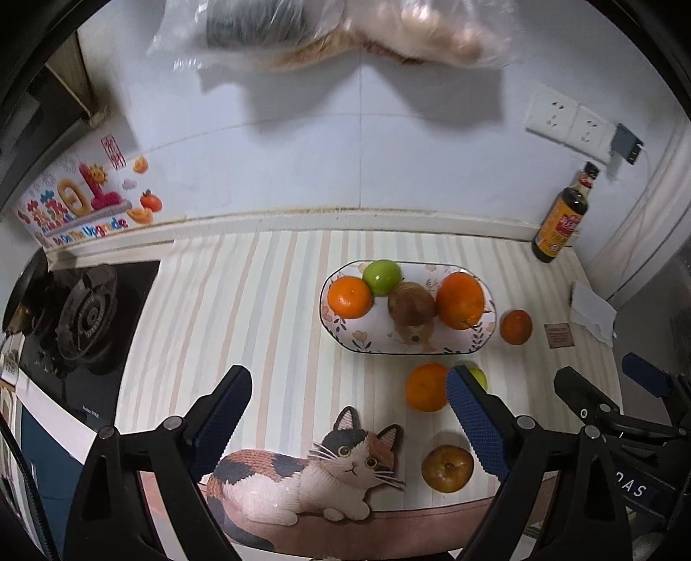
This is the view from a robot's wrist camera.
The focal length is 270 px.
| the surface at (452, 219) ↔ the surface at (412, 102) distance | 245 mm |
| depth to the surface at (378, 424) | 319 mm |
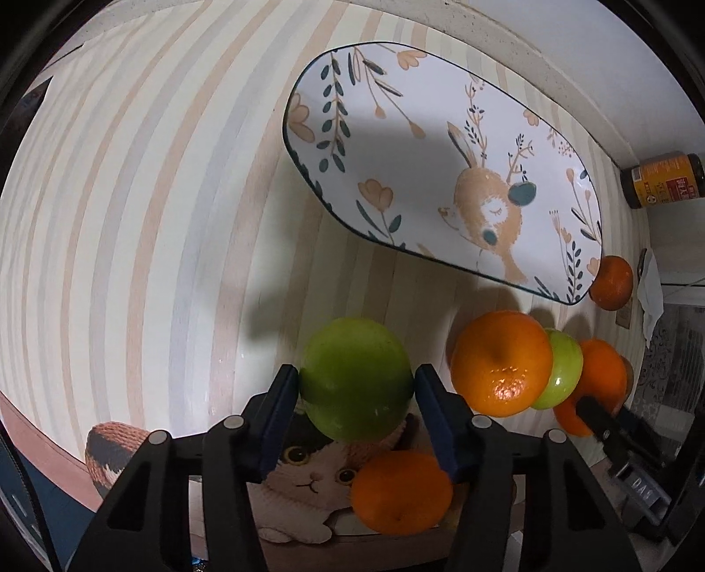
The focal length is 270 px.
| the surface at (471, 97) ↔ the surface at (367, 428) distance | 225 mm |
| depth to the surface at (436, 127) | 150 mm |
